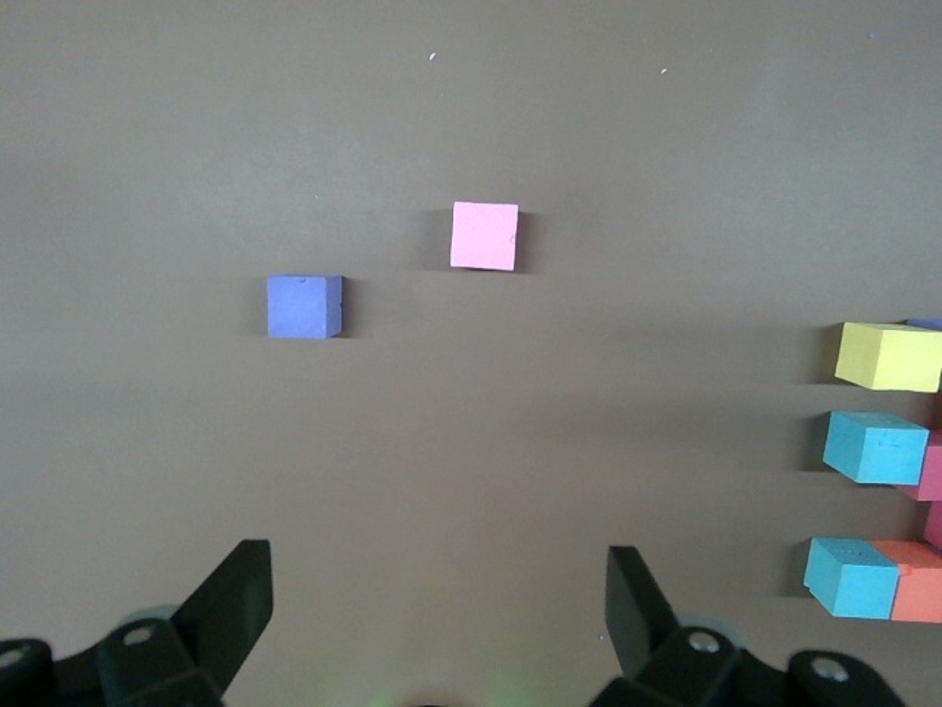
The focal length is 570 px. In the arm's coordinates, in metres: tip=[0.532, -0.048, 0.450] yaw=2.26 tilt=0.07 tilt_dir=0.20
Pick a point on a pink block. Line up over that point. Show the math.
Pink block: at (482, 227)
Spot straight below the gripper: (480, 353)
Gap right in the image: about 0.005 m
Gap up in the image: about 0.127 m
Image right, in the arm's axes = (cos(yaw), sin(yaw)) = (cos(2.26), sin(2.26)) = (-0.636, 0.772)
Image up, in the arm's axes = (-sin(yaw), cos(yaw)) = (-0.772, -0.636)
Move = gap right * image right + gap up * image up = 0.005 * (-0.636, 0.772) + 0.127 * (-0.772, -0.636) = (-0.101, -0.077) m
New position = tip + move = (0.532, -0.048) + (-0.101, -0.077) = (0.431, -0.125) m
Length of the move = sqrt((-0.101)^2 + (-0.077)^2) = 0.127 m
Lined up before the move (within 0.02 m)? 0.127 >= 0.02, so no
